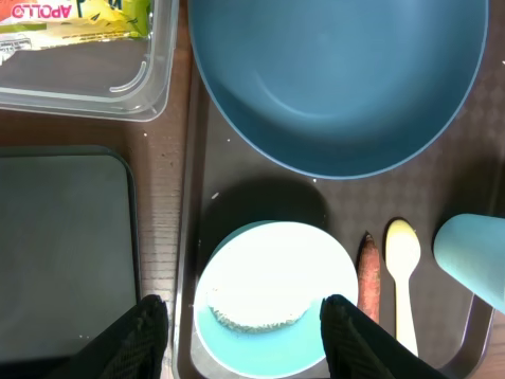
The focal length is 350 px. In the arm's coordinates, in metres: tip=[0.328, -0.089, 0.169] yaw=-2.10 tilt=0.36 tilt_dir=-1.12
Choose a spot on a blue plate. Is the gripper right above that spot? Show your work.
Blue plate: at (339, 75)
Where the gripper would land: (193, 200)
Error right in the picture ~ 0.113 m
Error up in the picture ~ 0.096 m
Picture right, in the arm's axes = (cos(yaw), sin(yaw)) = (cos(-2.10), sin(-2.10)) = (-0.505, -0.863)
Picture up, in the arm's axes = (-sin(yaw), cos(yaw)) = (0.863, -0.505)
Move = error right * picture right + error up * picture up = 0.113 * (-0.505, -0.863) + 0.096 * (0.863, -0.505) = (0.026, -0.146) m
New position = tip + move = (0.328, -0.089) + (0.026, -0.146) = (0.354, -0.235) m
Distance to move = sqrt(0.026**2 + (-0.146)**2) = 0.148 m
Lined up (within 0.02 m)? 0.148 >= 0.02, so no
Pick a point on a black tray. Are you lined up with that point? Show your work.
Black tray: at (464, 178)
Where the gripper would land: (193, 200)
Error right in the picture ~ 0.241 m
Error up in the picture ~ 0.014 m
Picture right, in the arm's axes = (cos(yaw), sin(yaw)) = (cos(-2.10), sin(-2.10)) = (-0.505, -0.863)
Picture up, in the arm's axes = (-sin(yaw), cos(yaw)) = (0.863, -0.505)
Move = error right * picture right + error up * picture up = 0.241 * (-0.505, -0.863) + 0.014 * (0.863, -0.505) = (-0.110, -0.215) m
New position = tip + move = (0.328, -0.089) + (-0.110, -0.215) = (0.218, -0.304) m
Distance to move = sqrt((-0.110)**2 + (-0.215)**2) = 0.242 m
Lined up (within 0.02 m)? 0.242 >= 0.02, so no
